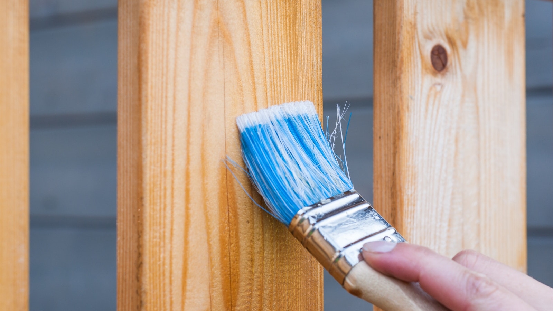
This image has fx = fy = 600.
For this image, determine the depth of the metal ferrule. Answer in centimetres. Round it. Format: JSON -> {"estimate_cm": 34}
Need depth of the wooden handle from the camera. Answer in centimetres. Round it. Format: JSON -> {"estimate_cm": 33}
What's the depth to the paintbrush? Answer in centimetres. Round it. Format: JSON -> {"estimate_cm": 35}
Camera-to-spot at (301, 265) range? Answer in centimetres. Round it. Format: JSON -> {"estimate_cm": 39}
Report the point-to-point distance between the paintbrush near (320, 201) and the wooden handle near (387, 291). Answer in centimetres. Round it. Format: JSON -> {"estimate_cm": 6}
